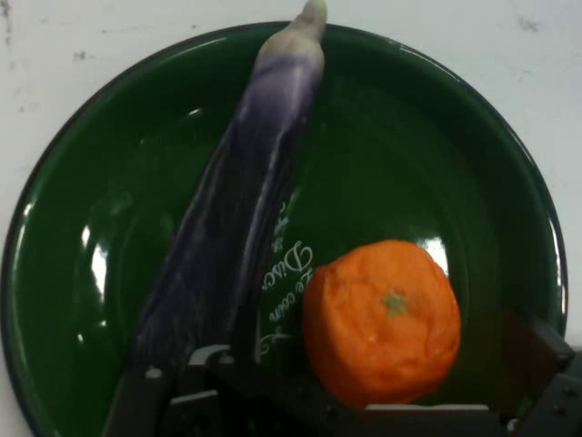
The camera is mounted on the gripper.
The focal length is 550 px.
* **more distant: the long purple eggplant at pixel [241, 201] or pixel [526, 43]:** pixel [526, 43]
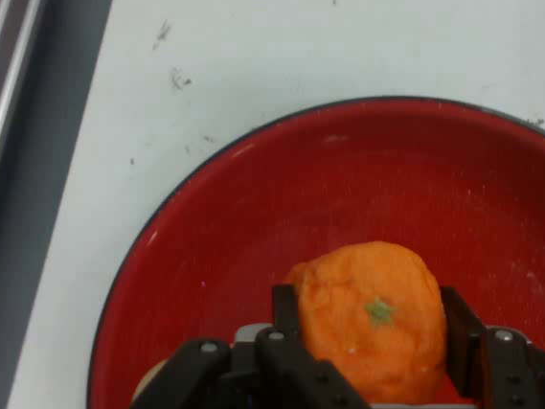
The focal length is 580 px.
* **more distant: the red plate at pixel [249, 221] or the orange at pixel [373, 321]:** the red plate
